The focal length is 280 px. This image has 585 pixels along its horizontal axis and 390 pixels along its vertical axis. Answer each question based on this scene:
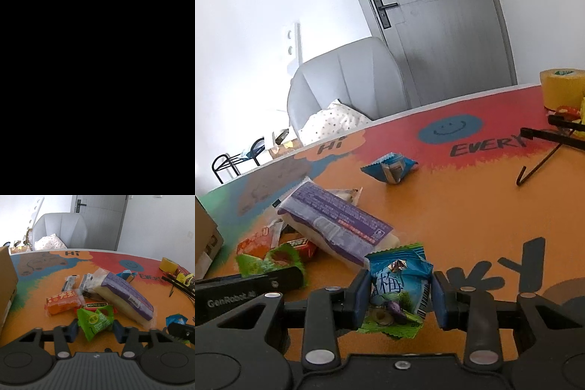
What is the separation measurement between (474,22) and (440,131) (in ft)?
5.47

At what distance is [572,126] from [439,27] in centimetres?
171.2

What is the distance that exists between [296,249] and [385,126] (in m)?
0.31

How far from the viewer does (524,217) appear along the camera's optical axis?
0.21 m

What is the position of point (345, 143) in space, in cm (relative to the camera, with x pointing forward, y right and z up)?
(49.4, -8.0, 9.3)

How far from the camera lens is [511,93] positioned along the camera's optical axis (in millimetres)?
443

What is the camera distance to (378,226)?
0.22 meters

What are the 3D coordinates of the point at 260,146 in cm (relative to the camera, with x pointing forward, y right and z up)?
(193.4, -97.9, 37.5)

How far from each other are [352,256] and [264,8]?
214.9cm

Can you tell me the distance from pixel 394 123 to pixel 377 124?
0.129ft

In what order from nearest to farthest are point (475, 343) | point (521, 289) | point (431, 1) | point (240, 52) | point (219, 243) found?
point (475, 343) → point (521, 289) → point (219, 243) → point (431, 1) → point (240, 52)

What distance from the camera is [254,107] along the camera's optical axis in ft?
6.63

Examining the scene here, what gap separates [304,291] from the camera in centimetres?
22.7

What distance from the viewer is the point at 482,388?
44 millimetres

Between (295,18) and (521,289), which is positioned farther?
(295,18)

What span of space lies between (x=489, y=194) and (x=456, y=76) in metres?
1.81

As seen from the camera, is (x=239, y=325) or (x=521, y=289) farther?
(x=521, y=289)

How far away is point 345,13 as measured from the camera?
1.60 metres

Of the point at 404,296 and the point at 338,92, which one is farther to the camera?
the point at 338,92

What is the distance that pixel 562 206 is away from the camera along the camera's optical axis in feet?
0.67

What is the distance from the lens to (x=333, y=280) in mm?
228

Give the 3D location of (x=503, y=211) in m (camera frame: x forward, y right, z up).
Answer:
(0.225, 0.097, -0.013)

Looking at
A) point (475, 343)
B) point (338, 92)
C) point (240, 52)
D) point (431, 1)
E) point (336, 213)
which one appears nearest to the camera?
point (475, 343)
